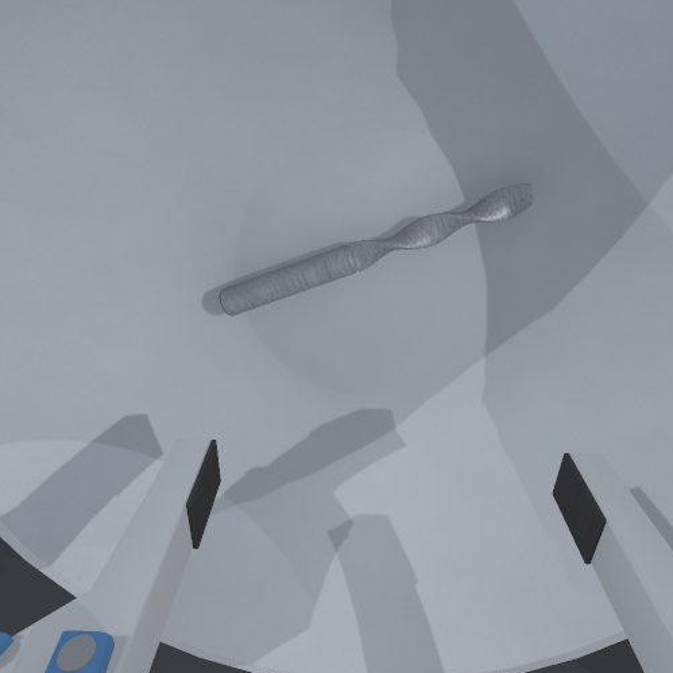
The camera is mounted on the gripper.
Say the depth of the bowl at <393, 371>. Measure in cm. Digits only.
14.3

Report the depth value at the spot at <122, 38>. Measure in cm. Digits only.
8.9

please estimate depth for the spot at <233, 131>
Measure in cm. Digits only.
11.4

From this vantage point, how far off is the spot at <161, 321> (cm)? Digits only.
13.0

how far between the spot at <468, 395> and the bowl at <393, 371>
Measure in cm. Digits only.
2.4

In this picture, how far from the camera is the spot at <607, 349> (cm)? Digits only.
12.4

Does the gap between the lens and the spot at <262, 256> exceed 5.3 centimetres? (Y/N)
Y.

